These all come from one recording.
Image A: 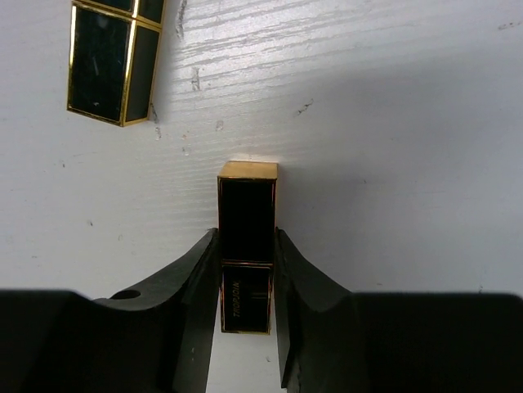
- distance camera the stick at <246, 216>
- About 12.8 cm.
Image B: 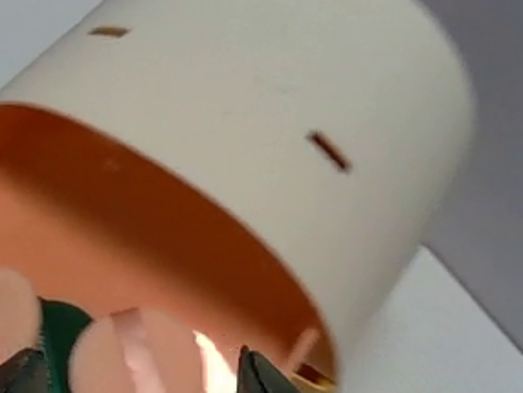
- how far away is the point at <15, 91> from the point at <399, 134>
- About 17.4 cm.
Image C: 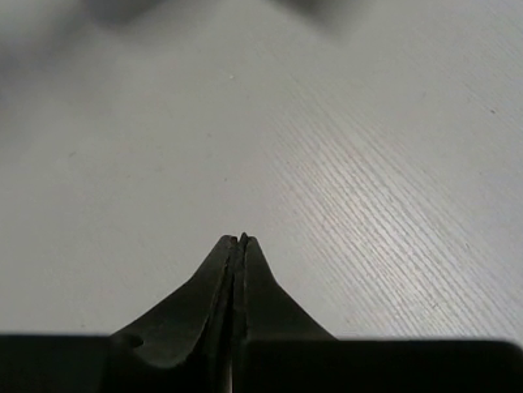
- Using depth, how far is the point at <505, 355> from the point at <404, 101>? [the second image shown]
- About 27.5 cm.
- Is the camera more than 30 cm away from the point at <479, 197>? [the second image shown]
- Yes.
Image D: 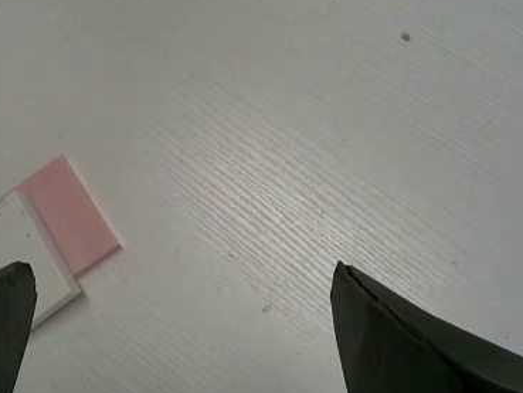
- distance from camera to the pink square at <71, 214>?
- About 34.4 cm.
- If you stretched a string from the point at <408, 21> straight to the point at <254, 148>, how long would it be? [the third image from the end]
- About 12.0 cm.
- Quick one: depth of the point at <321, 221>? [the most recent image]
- About 34.6 cm.
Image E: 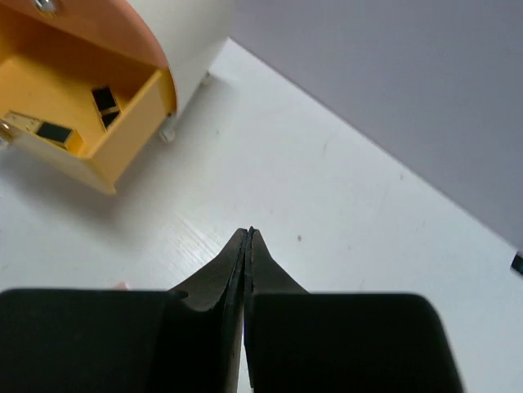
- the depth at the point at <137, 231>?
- About 42.8 cm.
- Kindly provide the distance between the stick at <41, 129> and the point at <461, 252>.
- About 57.6 cm.
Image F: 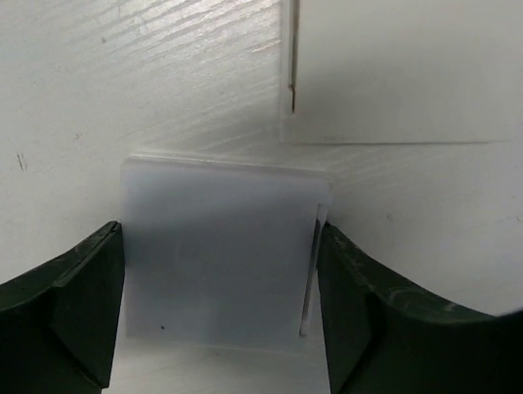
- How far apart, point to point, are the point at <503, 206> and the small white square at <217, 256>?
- About 10.9 cm.
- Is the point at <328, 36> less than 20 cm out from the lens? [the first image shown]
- Yes.
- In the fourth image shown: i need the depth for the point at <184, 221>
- About 35.0 cm.
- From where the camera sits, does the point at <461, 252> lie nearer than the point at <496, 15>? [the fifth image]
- No.
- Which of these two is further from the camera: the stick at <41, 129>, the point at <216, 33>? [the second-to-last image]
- The point at <216, 33>.
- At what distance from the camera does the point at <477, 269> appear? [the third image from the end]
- About 33.4 cm.
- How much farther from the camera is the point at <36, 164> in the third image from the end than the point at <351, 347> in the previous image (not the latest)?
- 33.5 cm.
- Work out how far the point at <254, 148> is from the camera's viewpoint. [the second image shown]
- About 29.5 cm.
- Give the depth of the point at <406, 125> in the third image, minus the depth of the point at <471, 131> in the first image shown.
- 26.8 cm.
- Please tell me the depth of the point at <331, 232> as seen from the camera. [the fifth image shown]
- About 46.4 cm.
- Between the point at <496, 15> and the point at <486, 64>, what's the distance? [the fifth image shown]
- About 5.0 cm.
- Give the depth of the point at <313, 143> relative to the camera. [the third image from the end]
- About 35.8 cm.
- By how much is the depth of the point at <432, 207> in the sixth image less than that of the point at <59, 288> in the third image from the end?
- 16.9 cm.
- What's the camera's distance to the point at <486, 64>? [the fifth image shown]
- About 35.2 cm.
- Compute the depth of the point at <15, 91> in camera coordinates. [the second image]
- About 31.4 cm.
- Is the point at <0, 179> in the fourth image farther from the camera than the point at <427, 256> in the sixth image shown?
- Yes.
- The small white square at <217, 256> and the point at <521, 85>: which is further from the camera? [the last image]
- The small white square at <217, 256>.
